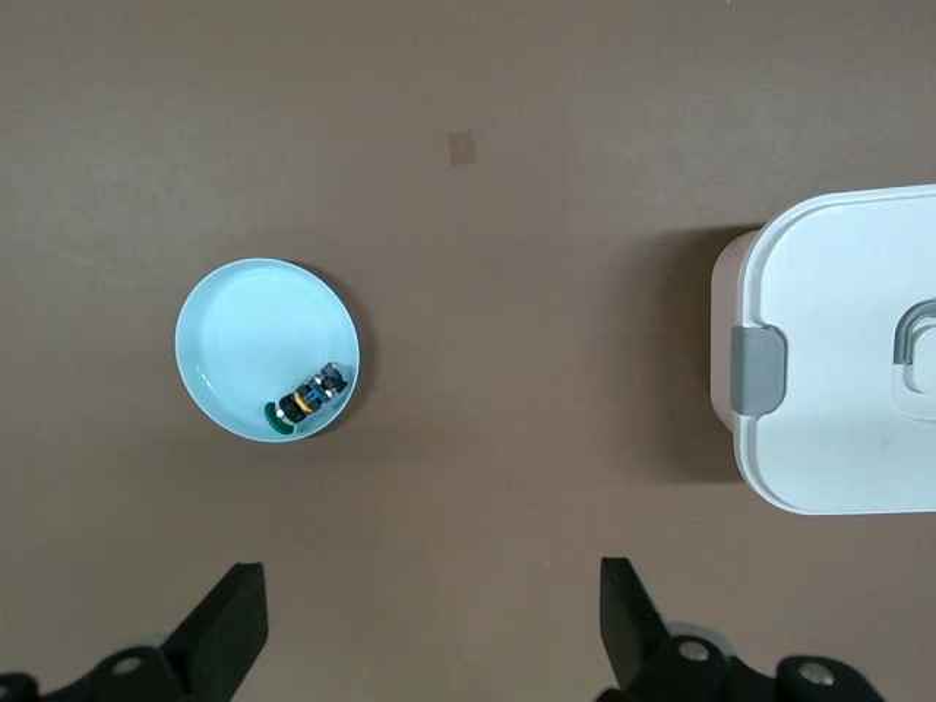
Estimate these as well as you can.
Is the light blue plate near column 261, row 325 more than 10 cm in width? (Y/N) Y
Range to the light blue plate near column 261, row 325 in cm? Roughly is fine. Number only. 57
